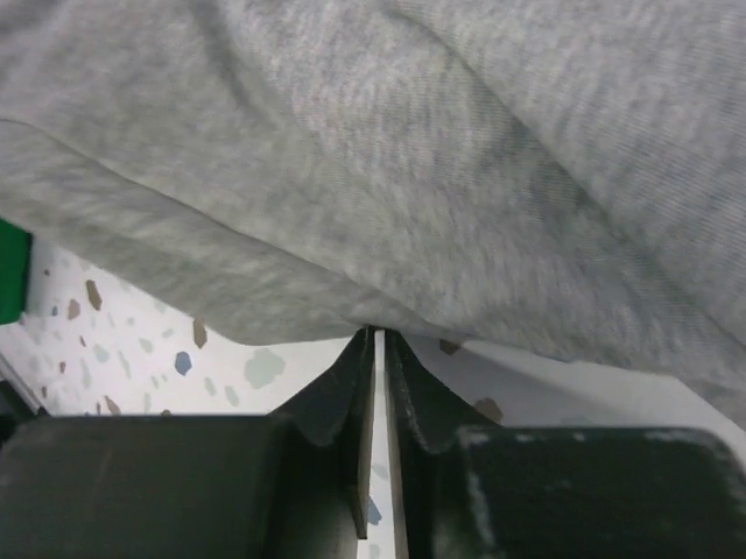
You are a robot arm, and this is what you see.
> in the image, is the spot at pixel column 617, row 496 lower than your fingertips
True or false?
True
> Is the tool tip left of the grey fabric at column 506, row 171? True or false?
True
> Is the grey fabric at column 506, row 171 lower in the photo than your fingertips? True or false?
False
